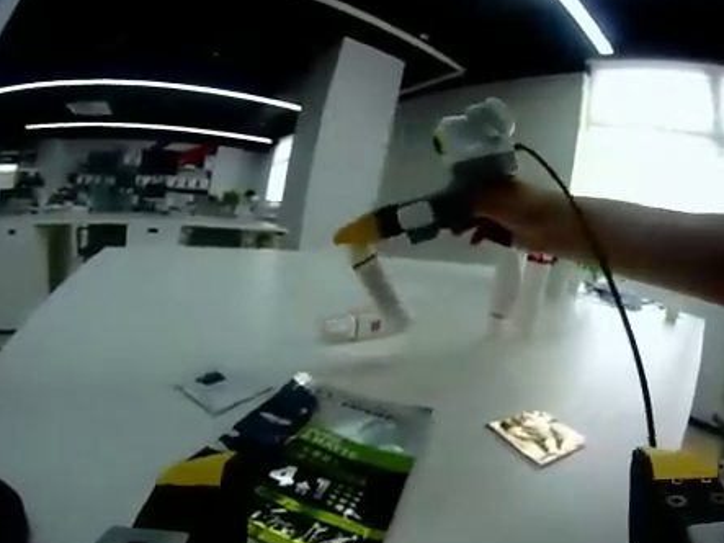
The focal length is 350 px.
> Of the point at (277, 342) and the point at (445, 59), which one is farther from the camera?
the point at (445, 59)
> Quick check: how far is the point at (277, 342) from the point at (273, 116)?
approx. 217.3 inches
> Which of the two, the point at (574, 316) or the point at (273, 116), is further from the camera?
the point at (273, 116)
